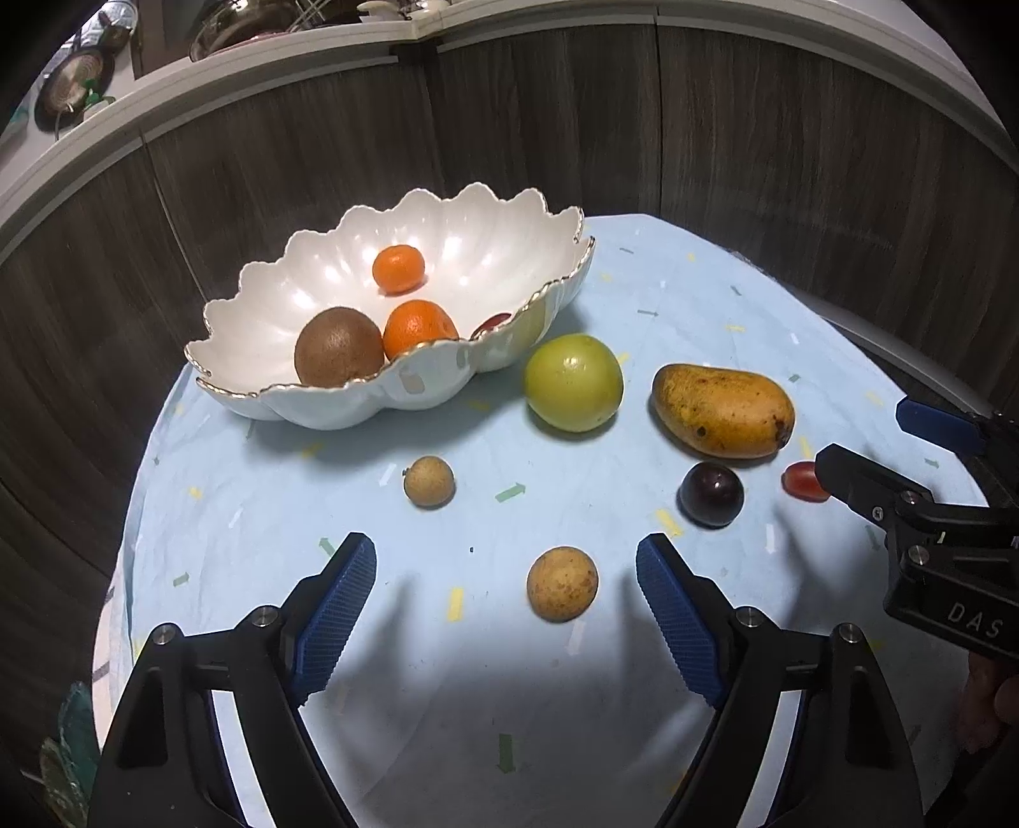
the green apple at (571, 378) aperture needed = 0.046m
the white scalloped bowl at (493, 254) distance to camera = 0.308m
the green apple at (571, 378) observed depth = 0.170m
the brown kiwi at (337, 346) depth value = 0.177m
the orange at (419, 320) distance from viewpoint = 0.197m
